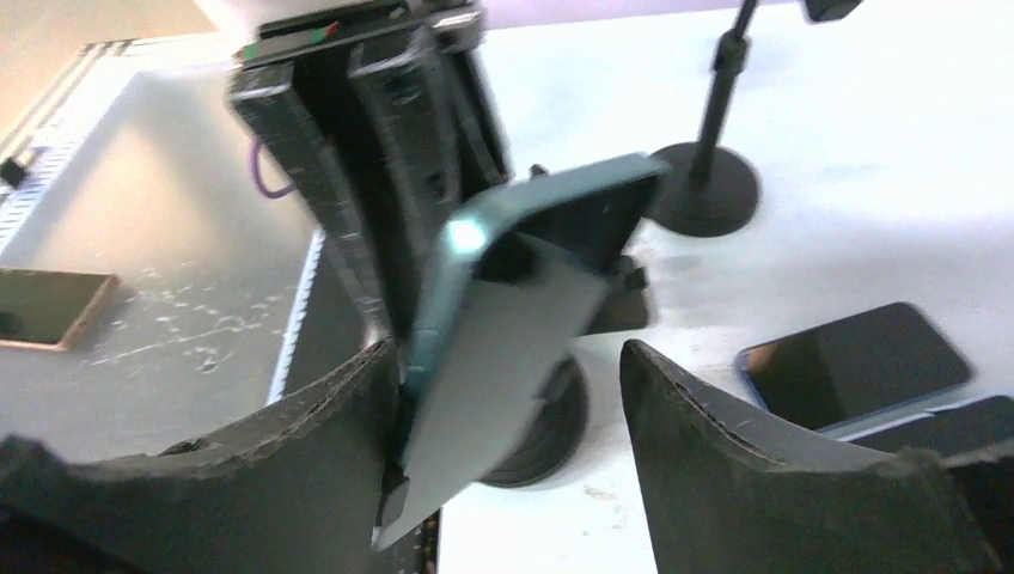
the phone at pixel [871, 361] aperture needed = 2.8in
